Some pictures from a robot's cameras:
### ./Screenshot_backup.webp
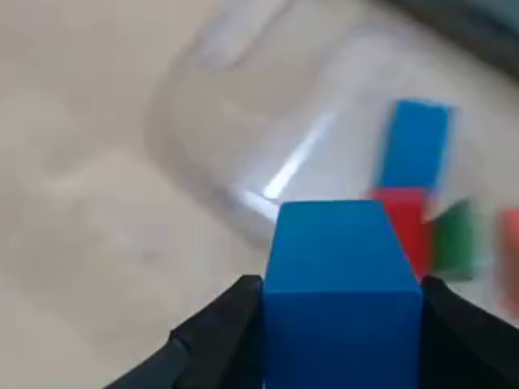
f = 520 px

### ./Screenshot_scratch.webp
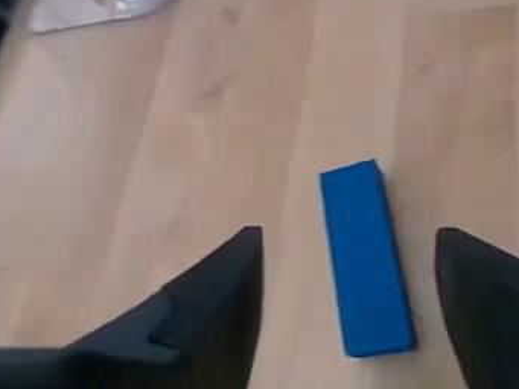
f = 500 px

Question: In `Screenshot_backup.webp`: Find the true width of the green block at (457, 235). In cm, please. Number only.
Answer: 1.9

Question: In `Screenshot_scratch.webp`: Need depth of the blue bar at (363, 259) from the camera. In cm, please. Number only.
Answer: 18.1

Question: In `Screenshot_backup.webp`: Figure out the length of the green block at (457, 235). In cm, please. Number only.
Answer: 3.5

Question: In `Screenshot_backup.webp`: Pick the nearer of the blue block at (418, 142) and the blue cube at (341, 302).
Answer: blue cube

